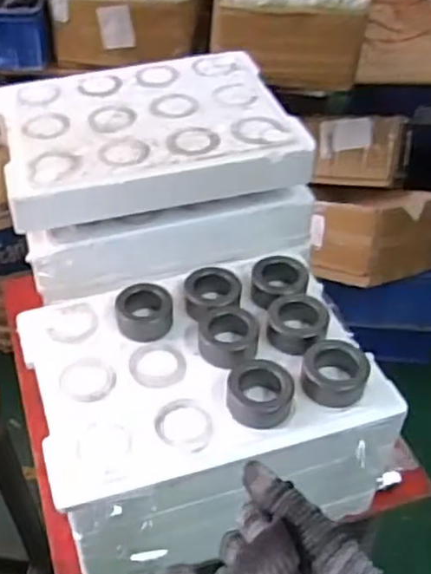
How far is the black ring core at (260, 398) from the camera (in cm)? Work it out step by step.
Endpoints: (260, 359), (260, 429)
Real span ≈ 7.5 cm
Span in the image = 429 - 359 = 70 px
Focal length ≈ 660 px
Depth = focal length * real span / span in the image = 660 * 7.5 / 70 = 70.7 cm
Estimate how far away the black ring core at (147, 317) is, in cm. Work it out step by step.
Endpoints: (143, 283), (143, 343)
Real span ≈ 7.2 cm
Span in the image = 343 - 283 = 60 px
Depth = focal length * real span / span in the image = 660 * 7.2 / 60 = 79.2 cm
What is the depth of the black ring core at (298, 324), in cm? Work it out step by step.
Endpoints: (266, 324), (329, 324)
Real span ≈ 7.2 cm
Span in the image = 329 - 266 = 63 px
Depth = focal length * real span / span in the image = 660 * 7.2 / 63 = 75.4 cm
